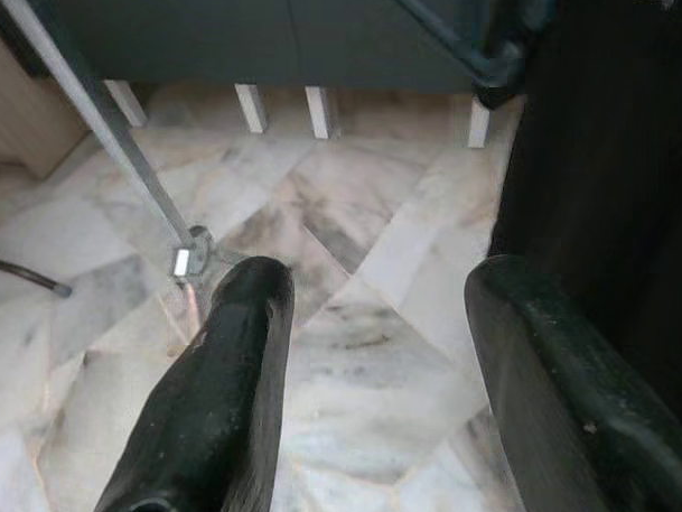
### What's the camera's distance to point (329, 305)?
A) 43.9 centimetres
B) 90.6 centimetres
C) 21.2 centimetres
B

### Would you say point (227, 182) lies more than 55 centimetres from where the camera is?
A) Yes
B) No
A

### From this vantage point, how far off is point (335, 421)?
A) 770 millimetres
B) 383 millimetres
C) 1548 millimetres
A

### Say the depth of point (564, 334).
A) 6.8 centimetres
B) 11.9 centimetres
A

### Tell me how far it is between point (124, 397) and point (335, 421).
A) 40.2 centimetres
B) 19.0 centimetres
A

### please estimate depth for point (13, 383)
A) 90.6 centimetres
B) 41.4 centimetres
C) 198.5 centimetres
A

